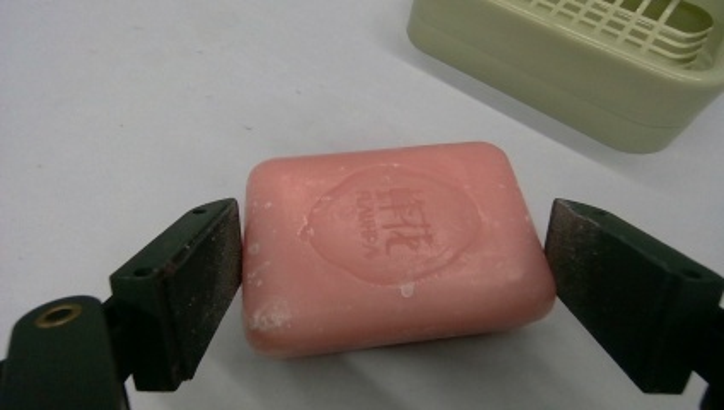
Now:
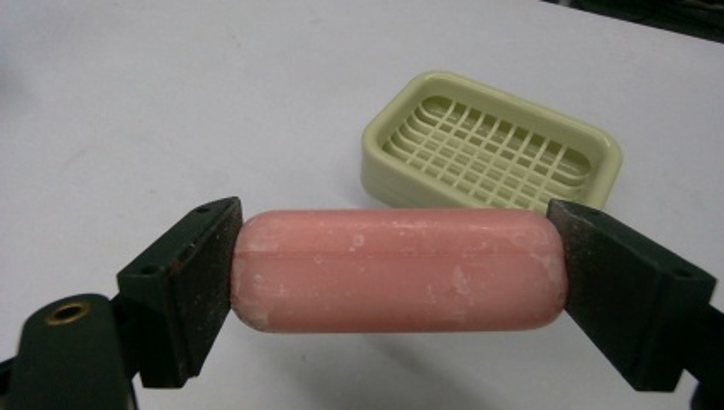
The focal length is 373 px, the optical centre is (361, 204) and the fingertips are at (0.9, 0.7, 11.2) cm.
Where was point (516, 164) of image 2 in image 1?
[619, 8]
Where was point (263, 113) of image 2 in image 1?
out of view
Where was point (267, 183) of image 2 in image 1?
[284, 29]
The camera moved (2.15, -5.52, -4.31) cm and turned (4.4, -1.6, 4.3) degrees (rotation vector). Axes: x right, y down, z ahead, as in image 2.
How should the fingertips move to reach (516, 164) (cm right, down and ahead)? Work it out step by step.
Match in image 1: (619, 8)
Lens distortion: small
Without the rotation = (619, 8) rotated by (-4.4, 1.6, -4.3) degrees = (610, 21)
Parallax in y = 21 - 164 = -143 px
Pixels from centre = 21 - 204 = -183 px
Depth = (focal length · move down - pixels from centre · move ahead) / parallax = (373 · (-5.52) - (-183) · (-4.31)) / (-143) = (-2058.96 - 788.73) / (-143) = -2847.69 / (-143) = 19.9 cm
Right of the camera = (x - centre x) · depth / focal length = (516 - 361) · 19.9 / 373 = 8.3 cm
Down from the camera = (y - centre y) · depth / focal length = (164 - 204) · 19.9 / 373 = -2.1 cm
Offset = (right, down, depth) - fingertips = (8.3, -2.1, 19.9) - (0.9, 0.7, 11.2) = (7.4, -2.8, 8.7) cm
If I closed now, would that point be between the fingertips? no
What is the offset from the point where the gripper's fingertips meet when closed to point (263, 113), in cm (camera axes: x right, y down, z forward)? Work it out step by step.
Match in image 1: out of view, so can't triangulate
Estimated depth ≈ 26.4 cm
Right of the camera = (x - centre x) · depth / focal length = (263 - 361) · 26.4 / 373 = -6.9 cm
Down from the camera = (y - centre y) · depth / focal length = (113 - 204) · 26.4 / 373 = -6.4 cm
Offset = (right, down, depth) - fingertips = (-6.9, -6.4, 26.4) - (0.9, 0.7, 11.2) = (-7.8, -7.1, 15.2) cm
If I closed now, would that point be between the fingertips? no
